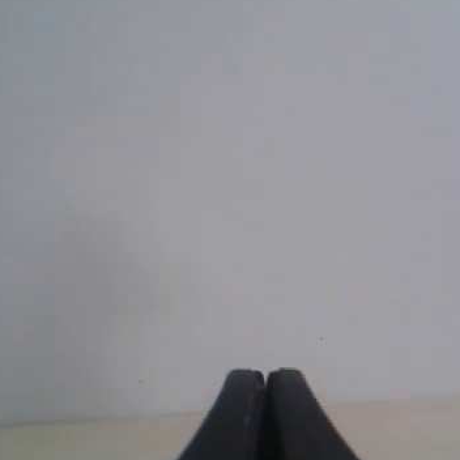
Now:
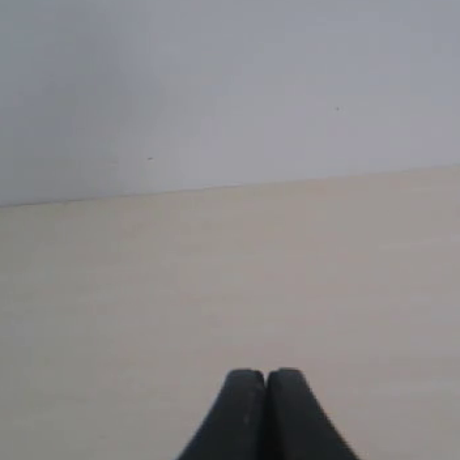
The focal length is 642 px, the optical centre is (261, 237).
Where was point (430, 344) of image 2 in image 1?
out of view
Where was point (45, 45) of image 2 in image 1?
[54, 278]
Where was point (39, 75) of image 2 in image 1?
[45, 305]
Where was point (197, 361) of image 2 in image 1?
out of view
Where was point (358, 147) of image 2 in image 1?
[343, 377]
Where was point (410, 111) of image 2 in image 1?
[392, 346]
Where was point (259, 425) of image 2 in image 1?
on the gripper
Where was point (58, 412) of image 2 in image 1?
out of view
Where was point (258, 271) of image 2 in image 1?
out of view
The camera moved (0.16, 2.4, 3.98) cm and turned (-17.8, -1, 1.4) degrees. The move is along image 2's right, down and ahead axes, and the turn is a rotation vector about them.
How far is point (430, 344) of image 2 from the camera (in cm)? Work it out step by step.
In image 1: out of view, so can't triangulate
Depth by eye ≈ 45.3 cm
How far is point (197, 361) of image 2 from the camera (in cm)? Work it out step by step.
In image 1: out of view, so can't triangulate
Depth by eye ≈ 45.8 cm
